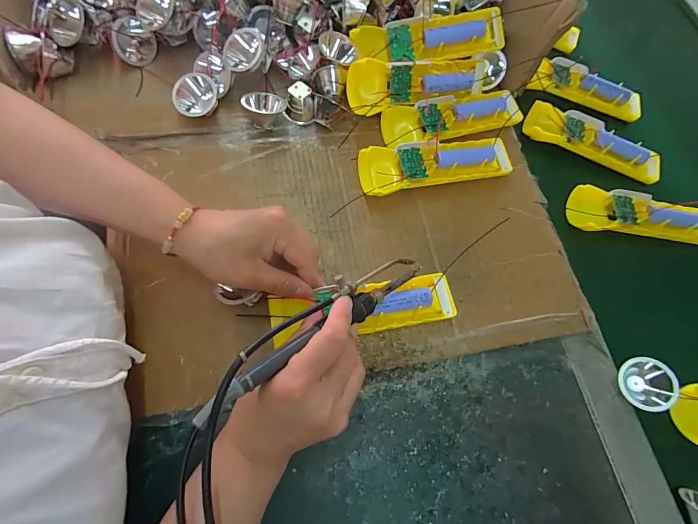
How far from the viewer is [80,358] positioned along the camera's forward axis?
20.4 centimetres

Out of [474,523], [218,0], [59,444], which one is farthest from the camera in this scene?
[218,0]

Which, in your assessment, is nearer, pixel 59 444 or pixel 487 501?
pixel 59 444

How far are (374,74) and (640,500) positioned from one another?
425 mm

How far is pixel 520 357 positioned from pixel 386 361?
0.120 m

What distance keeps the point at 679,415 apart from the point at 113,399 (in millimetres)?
430

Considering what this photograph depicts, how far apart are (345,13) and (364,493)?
44.2 centimetres

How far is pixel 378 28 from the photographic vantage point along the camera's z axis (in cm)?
37.8

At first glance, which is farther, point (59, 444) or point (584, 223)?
point (584, 223)

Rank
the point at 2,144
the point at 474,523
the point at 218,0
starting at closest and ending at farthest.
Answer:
1. the point at 2,144
2. the point at 474,523
3. the point at 218,0

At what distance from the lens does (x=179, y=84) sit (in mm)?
348

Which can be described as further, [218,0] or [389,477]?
[218,0]

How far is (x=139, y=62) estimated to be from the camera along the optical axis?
37.8 centimetres

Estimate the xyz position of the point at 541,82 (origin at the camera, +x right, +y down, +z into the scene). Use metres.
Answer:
(0.229, -0.214, 0.441)

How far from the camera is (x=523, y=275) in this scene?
35.5cm

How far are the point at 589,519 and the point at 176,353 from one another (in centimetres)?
34.9

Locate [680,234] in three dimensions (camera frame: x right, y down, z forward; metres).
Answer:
(0.334, -0.028, 0.374)

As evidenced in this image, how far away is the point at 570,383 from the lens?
323mm

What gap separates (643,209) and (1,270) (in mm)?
506

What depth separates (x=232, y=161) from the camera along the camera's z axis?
0.380 meters

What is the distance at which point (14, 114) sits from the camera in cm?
24.1

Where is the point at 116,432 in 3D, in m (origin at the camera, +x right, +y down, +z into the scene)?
(-0.144, 0.106, 0.229)

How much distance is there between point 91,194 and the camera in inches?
10.02
